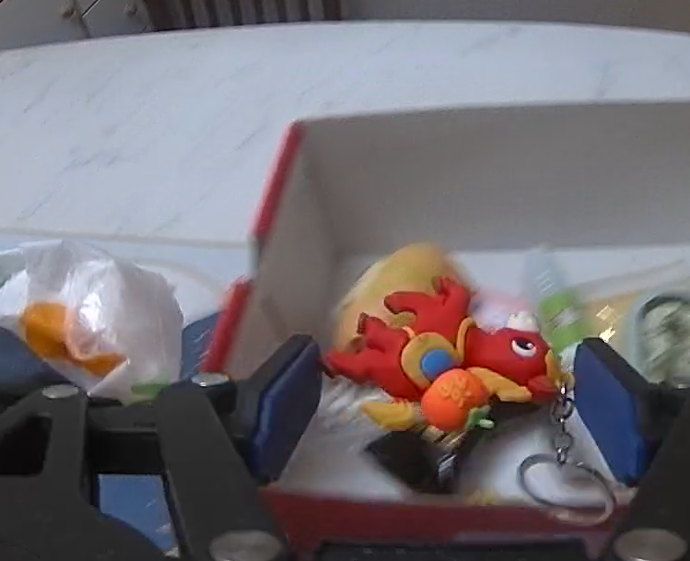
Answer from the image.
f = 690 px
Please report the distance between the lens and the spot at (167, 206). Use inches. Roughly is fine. The spot at (167, 206) sits about 20 inches away.
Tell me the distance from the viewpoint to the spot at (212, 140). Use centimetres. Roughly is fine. Depth: 56 centimetres.
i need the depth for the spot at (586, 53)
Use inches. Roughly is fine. Roughly 21 inches.
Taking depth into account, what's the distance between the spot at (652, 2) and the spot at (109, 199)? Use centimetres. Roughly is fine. The distance is about 111 centimetres.
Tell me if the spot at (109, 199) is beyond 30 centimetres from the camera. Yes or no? yes
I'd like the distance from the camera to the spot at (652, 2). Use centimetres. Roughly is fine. Maybe 116 centimetres.
